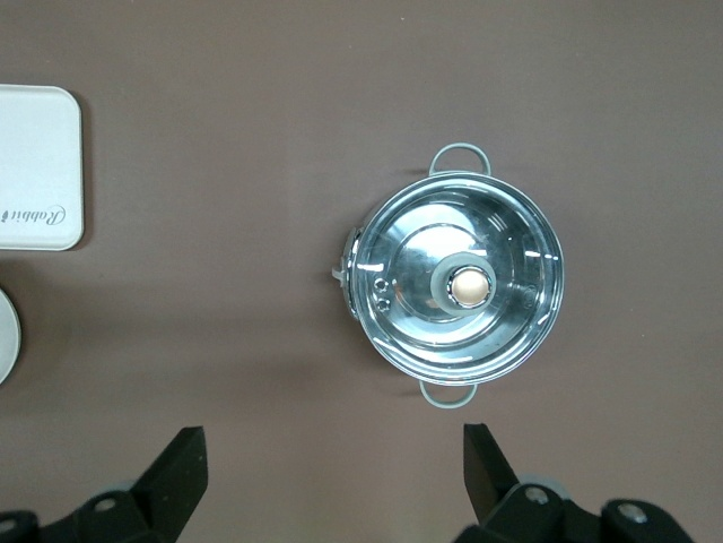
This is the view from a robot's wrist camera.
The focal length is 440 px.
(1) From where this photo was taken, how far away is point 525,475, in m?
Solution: 0.645
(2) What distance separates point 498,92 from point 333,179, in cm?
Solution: 25.8
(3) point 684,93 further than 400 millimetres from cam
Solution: yes
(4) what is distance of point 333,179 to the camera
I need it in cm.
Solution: 60.7
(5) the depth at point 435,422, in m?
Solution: 0.638
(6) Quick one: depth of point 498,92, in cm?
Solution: 60.1
